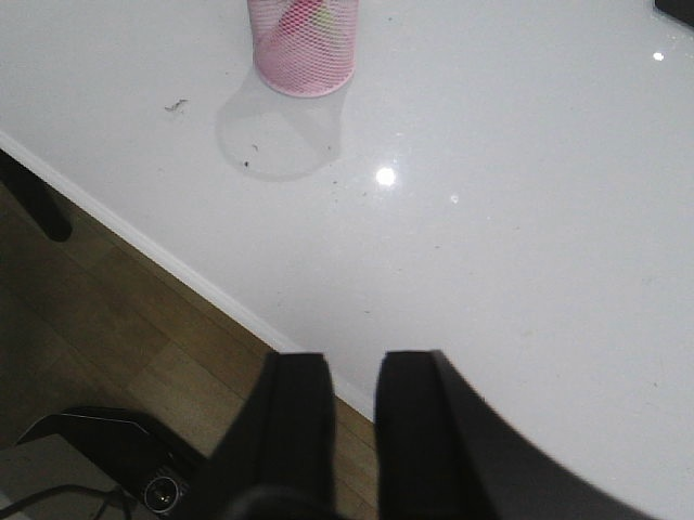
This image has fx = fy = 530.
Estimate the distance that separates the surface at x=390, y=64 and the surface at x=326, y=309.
~0.217 m.
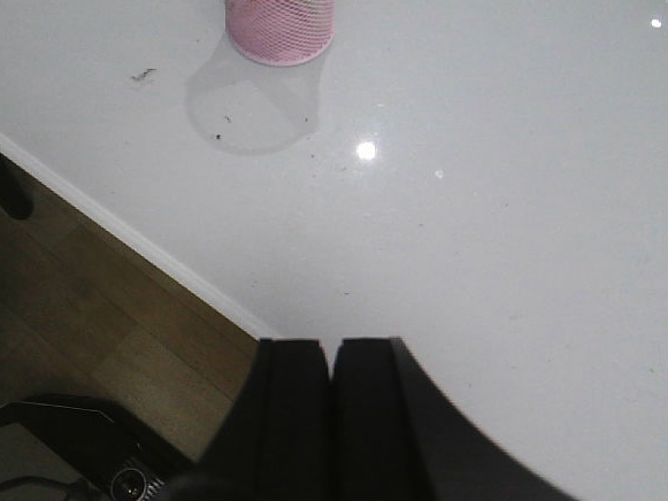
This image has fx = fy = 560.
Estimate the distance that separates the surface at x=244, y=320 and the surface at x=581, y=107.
~0.285 m.
